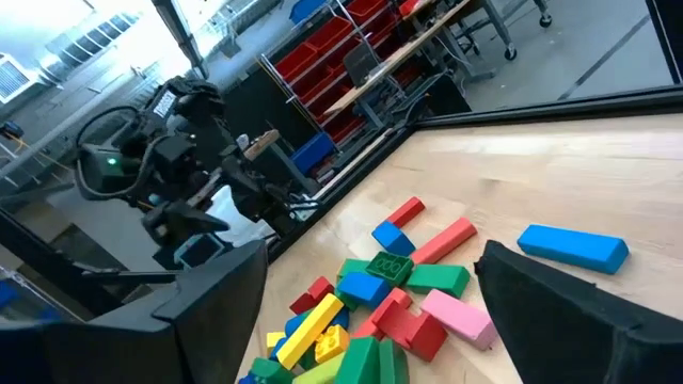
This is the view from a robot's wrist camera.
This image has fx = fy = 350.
The separation between the fingertips and the long red block located at x=461, y=230 measures 29.2 centimetres.
For a straight-on approach to the green block located at x=444, y=277, shift the end effector 8.6 centimetres right and 13.5 centimetres down.
Pointing the TCP at the small blue square block located at x=368, y=288 means moving it in the image down.
Measured along the approach axis, the fingertips are short of the green block located at x=444, y=277 by 18.5 centimetres.
